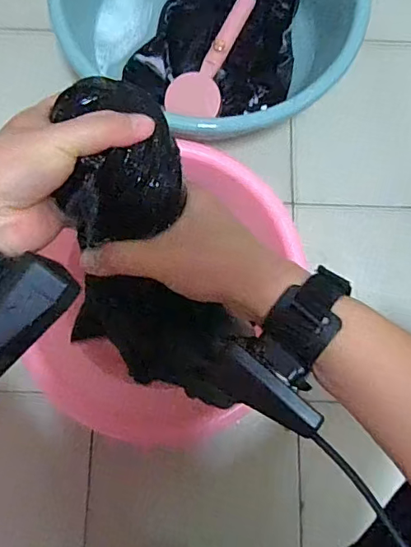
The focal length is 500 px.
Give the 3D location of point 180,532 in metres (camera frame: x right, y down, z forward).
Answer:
(-0.039, 0.366, 0.792)

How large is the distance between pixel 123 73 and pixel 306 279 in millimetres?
638

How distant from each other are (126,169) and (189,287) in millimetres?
84

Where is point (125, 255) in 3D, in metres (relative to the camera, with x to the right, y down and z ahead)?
(-0.052, -0.013, 0.322)

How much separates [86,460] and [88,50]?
63.7 cm

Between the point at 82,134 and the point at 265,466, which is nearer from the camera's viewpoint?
the point at 82,134

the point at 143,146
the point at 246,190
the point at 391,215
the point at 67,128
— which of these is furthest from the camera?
the point at 391,215

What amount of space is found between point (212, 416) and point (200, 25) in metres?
0.621

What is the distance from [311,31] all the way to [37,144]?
2.150ft

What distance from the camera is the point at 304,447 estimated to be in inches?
30.62

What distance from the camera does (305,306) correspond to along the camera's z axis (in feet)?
0.945

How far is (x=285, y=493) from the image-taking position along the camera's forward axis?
78.2 centimetres

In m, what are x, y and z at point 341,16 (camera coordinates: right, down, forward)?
(0.202, -0.383, 0.702)

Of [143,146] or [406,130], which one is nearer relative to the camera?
[143,146]

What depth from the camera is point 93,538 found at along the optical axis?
0.766 m

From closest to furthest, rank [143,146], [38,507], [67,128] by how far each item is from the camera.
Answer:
1. [67,128]
2. [143,146]
3. [38,507]

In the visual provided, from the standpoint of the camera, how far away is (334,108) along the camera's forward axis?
811 millimetres

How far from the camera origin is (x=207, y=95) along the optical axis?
74.9cm

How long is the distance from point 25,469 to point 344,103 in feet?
2.434

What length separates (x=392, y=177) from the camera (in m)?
0.833

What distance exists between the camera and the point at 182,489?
798mm

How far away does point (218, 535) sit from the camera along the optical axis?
2.602 ft

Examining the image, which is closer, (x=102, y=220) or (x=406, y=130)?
(x=102, y=220)
